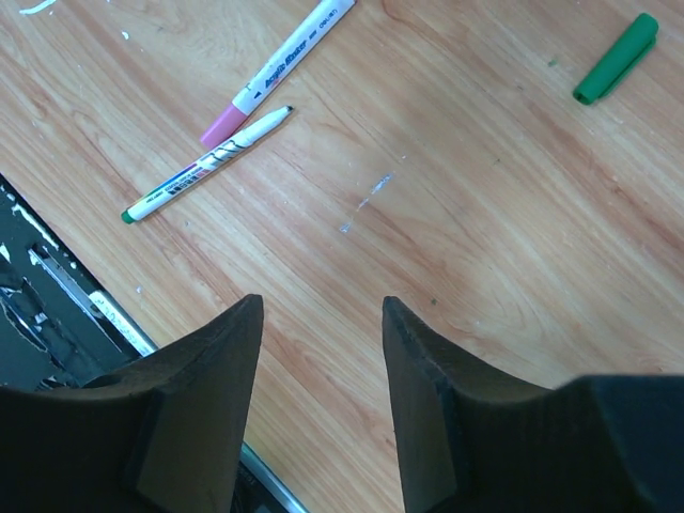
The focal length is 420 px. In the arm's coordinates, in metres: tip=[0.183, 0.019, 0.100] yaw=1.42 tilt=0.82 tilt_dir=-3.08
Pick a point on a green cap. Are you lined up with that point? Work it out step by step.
Green cap: at (631, 48)
Going straight down, the gripper lands at: (362, 276)
Error right in the image: about 0.127 m
Error up in the image: about 0.110 m
Image right, in the arm's axes = (cos(yaw), sin(yaw)) = (cos(1.42), sin(1.42)) = (0.150, 0.989)
Image up, in the arm's axes = (-sin(yaw), cos(yaw)) = (-0.989, 0.150)
Move = error right * image right + error up * image up = 0.127 * (0.150, 0.989) + 0.110 * (-0.989, 0.150) = (-0.090, 0.142) m
Goal = tip + move = (0.183, 0.019) + (-0.090, 0.142) = (0.093, 0.161) m
Distance to move = sqrt((-0.090)^2 + 0.142^2) = 0.168 m
Lined up (within 0.02 m)? 0.168 >= 0.02, so no
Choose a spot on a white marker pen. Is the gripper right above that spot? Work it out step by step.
White marker pen: at (300, 48)
Going straight down, the gripper lands at: (362, 276)
Error right in the image: about -0.034 m
Error up in the image: about 0.126 m
Image right, in the arm's axes = (cos(yaw), sin(yaw)) = (cos(1.42), sin(1.42)) = (0.150, 0.989)
Image up, in the arm's axes = (-sin(yaw), cos(yaw)) = (-0.989, 0.150)
Move = error right * image right + error up * image up = -0.034 * (0.150, 0.989) + 0.126 * (-0.989, 0.150) = (-0.130, -0.015) m
Goal = tip + move = (0.183, 0.019) + (-0.130, -0.015) = (0.053, 0.004) m
Distance to move = sqrt((-0.130)^2 + (-0.015)^2) = 0.131 m
Lined up (within 0.02 m)? 0.131 >= 0.02, so no
